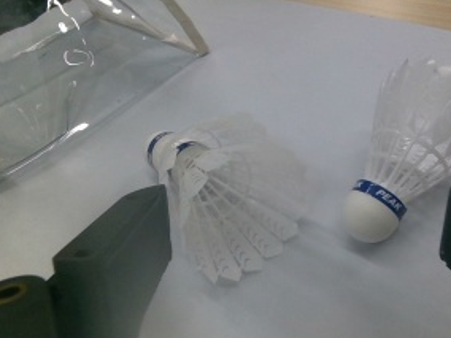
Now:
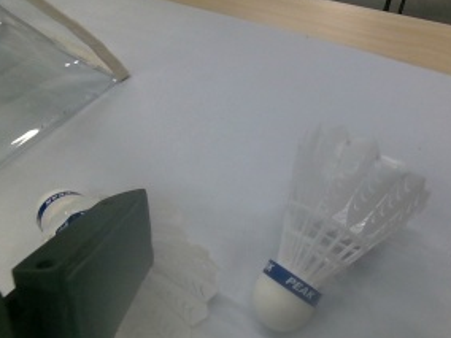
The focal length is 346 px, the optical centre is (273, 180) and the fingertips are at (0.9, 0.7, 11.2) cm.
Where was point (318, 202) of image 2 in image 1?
[405, 125]
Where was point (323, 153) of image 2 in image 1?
[410, 82]
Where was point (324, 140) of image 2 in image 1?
[411, 72]
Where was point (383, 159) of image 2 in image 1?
out of view
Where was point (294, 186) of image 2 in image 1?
[379, 116]
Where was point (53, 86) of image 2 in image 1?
[142, 62]
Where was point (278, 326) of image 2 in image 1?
[366, 236]
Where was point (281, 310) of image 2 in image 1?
[371, 218]
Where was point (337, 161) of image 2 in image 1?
[424, 87]
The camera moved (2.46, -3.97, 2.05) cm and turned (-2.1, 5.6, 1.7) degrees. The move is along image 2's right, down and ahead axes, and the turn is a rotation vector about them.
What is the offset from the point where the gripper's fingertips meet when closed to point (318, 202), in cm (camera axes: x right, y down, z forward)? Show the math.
Same point in image 1: (405, 125)
Lens distortion: small
With the camera's turn undone = (405, 125) rotated by (2.1, -5.6, -1.7) degrees = (366, 111)
Disparity in y = 111 − 202 = -91 px
Pixels from centre = 111 − 180 = -69 px
Depth = (focal length × move down − pixels from centre × move ahead) / disparity = (346 × (-3.97) − (-69) × 2.05) / (-91) = (-1373.62 − (-141.45)) / (-91) = -1232.17 / (-91) = 13.5 cm
Right of the camera = (x − centre x) × depth / focal length = (318 − 273) × 13.5 / 346 = 1.8 cm
Down from the camera = (y − centre y) × depth / focal length = (202 − 180) × 13.5 / 346 = 0.9 cm
Offset = (right, down, depth) − fingertips = (1.8, 0.9, 13.5) − (0.9, 0.7, 11.2) = (0.9, 0.2, 2.3) cm
Between the fingers? no
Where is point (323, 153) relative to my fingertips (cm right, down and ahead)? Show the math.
Same point in image 1: (410, 82)
Lens distortion: small
With the camera's turn undone = (410, 82) rotated by (2.1, -5.6, -1.7) degrees = (370, 68)
Disparity in y = 68 − 153 = -85 px
Pixels from centre = 68 − 180 = -112 px
Depth = (focal length × move down − pixels from centre × move ahead) / disparity = (346 × (-3.97) − (-112) × 2.05) / (-85) = (-1373.62 − (-229.6)) / (-85) = -1144.02 / (-85) = 13.5 cm
Right of the camera = (x − centre x) × depth / focal length = (323 − 273) × 13.5 / 346 = 2.0 cm
Down from the camera = (y − centre y) × depth / focal length = (153 − 180) × 13.5 / 346 = -1.1 cm
Offset = (right, down, depth) − fingertips = (2.0, -1.1, 13.5) − (0.9, 0.7, 11.2) = (1.1, -1.8, 2.3) cm
Between the fingers? no
